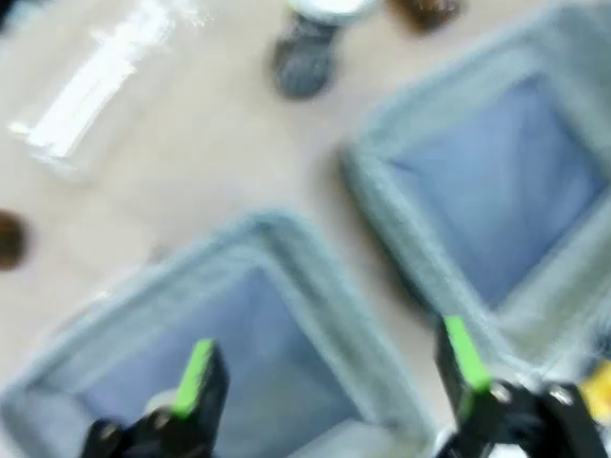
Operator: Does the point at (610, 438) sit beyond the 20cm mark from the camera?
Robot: yes
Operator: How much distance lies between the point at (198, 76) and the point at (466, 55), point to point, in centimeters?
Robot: 22.0
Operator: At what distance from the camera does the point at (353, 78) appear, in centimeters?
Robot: 32.6
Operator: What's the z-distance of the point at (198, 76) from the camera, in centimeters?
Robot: 31.2
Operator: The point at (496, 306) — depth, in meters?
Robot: 0.314
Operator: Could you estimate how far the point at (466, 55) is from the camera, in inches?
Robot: 9.3
